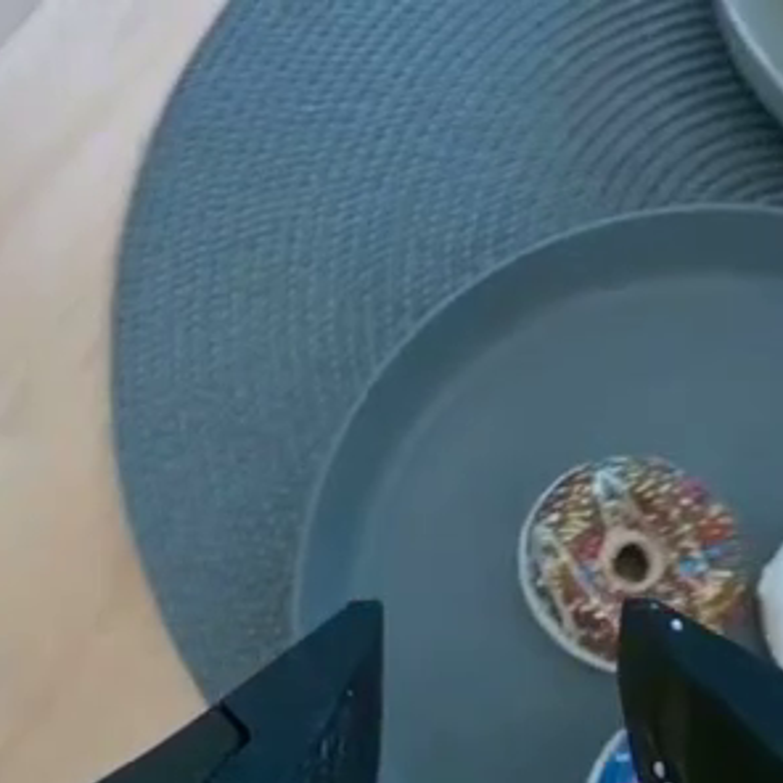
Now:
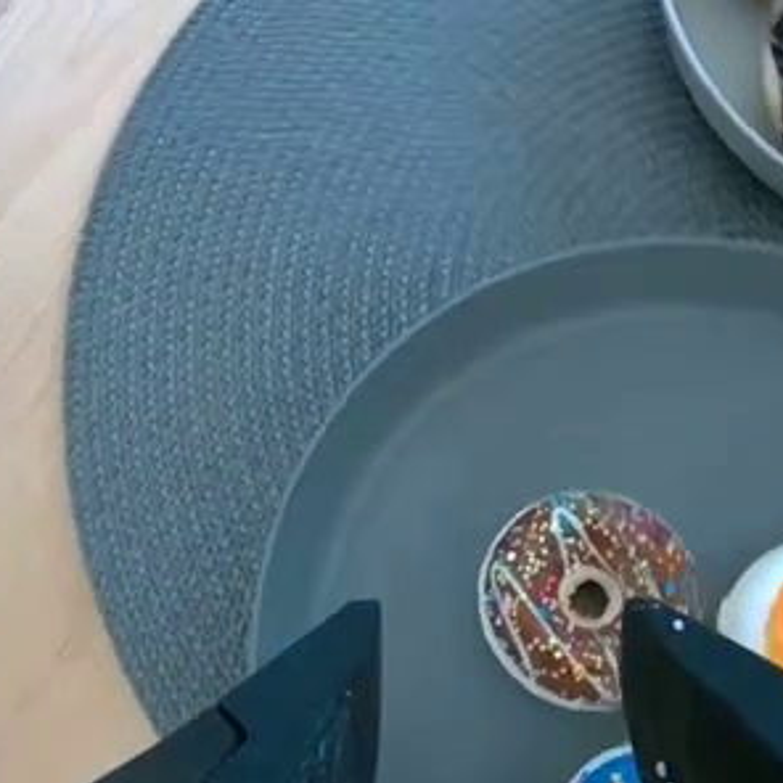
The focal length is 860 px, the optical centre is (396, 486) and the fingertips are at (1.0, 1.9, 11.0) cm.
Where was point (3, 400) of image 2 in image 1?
[53, 363]
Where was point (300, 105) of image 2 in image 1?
[345, 76]
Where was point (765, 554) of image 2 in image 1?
out of view
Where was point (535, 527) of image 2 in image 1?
[578, 490]
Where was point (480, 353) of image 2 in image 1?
[522, 319]
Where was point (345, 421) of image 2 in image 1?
[385, 386]
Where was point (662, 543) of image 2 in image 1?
[706, 506]
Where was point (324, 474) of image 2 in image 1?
[364, 440]
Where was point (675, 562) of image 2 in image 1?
[720, 525]
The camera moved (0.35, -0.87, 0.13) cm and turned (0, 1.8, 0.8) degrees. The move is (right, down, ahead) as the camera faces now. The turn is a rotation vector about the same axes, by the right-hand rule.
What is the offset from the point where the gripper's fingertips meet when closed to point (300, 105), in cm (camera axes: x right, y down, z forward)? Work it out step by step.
Same point in image 1: (345, 76)
Lens distortion: small
With the camera's turn undone = (345, 76) rotated by (0, -1.8, -0.8) degrees = (312, 76)
Disparity in y = 76 - 105 = -29 px
Pixels from centre = 76 - 486 = -410 px
Depth = (focal length * move down - pixels from centre * move ahead) / disparity = (860 * (-0.87) - (-410) * 0.13) / (-29) = (-748.2 - (-53.3)) / (-29) = -694.9 / (-29) = 24.0 cm
Right of the camera = (x - centre x) * depth / focal length = (300 - 396) * 24.0 / 860 = -2.7 cm
Down from the camera = (y - centre y) * depth / focal length = (105 - 486) * 24.0 / 860 = -10.6 cm
Offset = (right, down, depth) - fingertips = (-2.7, -10.6, 24.0) - (1.0, 1.9, 11.0) = (-3.7, -12.5, 13.0) cm
Between the fingers? no
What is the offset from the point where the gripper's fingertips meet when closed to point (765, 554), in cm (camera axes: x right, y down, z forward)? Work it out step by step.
Same point in image 1: out of view, so can't triangulate
Estimated depth ≈ 19.7 cm
Right of the camera = (x - centre x) * depth / focal length = (765 - 396) * 19.7 / 860 = 8.5 cm
Down from the camera = (y - centre y) * depth / focal length = (554 - 486) * 19.7 / 860 = 1.6 cm
Offset = (right, down, depth) - fingertips = (8.5, 1.6, 19.7) - (1.0, 1.9, 11.0) = (7.5, -0.3, 8.7) cm
Between the fingers? no
